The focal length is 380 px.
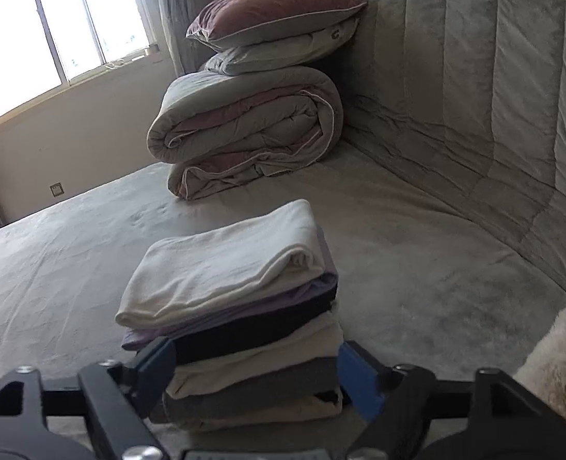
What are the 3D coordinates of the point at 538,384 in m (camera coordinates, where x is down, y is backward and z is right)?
(0.128, -0.260, 0.226)

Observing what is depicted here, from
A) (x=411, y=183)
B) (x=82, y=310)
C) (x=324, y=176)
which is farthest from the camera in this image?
(x=324, y=176)

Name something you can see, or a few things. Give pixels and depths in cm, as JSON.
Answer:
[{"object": "rolled duvet", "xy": [248, 132], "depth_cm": 96.2}]

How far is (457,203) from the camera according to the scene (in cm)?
56.7

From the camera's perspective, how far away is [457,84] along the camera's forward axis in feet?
2.05

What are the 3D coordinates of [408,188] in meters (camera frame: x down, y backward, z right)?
(-0.077, -0.670, 0.227)

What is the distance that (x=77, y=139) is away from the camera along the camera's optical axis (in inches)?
88.14

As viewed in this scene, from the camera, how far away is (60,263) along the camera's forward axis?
814 millimetres

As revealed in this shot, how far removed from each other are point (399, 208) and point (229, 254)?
1.341 feet

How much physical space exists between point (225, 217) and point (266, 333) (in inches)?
21.30

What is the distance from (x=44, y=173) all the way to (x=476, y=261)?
2619 millimetres

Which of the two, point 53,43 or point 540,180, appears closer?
point 540,180

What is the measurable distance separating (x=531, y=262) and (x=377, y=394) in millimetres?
434

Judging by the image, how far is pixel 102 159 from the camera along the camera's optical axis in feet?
7.66

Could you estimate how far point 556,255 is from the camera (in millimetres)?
396

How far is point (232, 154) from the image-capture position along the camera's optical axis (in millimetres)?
975

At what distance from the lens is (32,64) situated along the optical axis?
205.8cm

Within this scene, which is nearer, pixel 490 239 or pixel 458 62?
pixel 490 239
